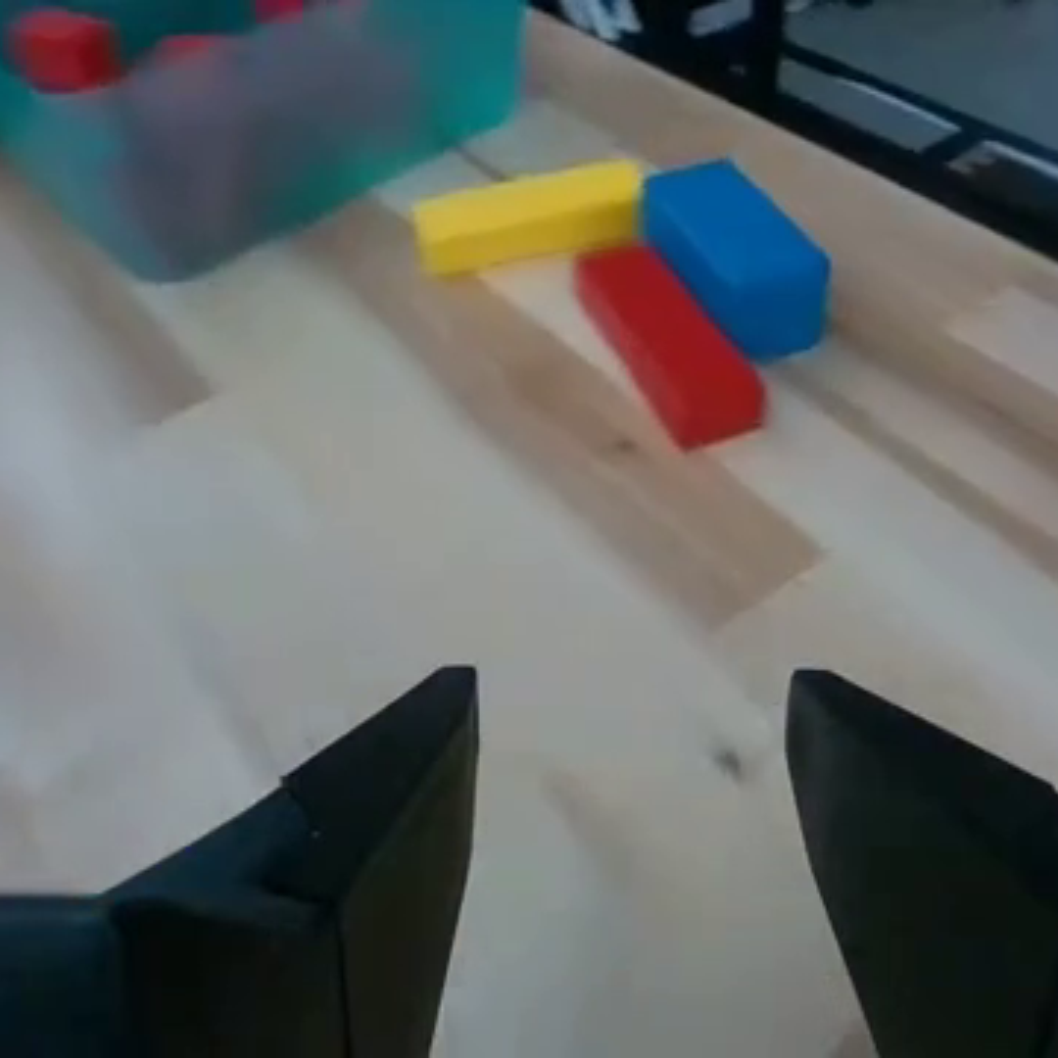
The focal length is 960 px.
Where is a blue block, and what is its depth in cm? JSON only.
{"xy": [736, 251], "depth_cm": 26.2}
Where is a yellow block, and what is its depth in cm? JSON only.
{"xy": [527, 210], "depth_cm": 30.7}
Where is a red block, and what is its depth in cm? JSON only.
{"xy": [671, 342], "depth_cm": 26.0}
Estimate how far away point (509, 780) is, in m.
0.195
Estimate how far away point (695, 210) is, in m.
0.276
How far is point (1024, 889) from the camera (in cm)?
6.1
